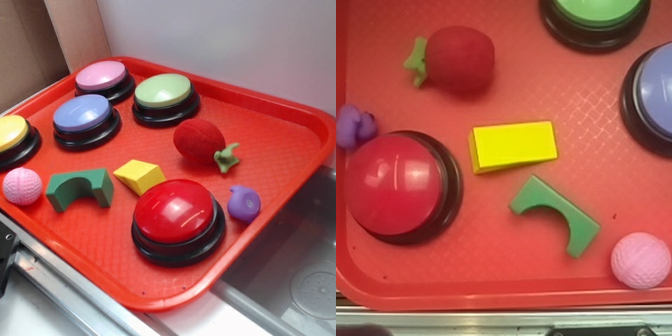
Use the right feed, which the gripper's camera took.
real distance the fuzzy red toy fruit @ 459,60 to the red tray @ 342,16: 5in
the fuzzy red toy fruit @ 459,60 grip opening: 2in
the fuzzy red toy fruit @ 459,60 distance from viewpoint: 11in
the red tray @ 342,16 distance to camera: 12in
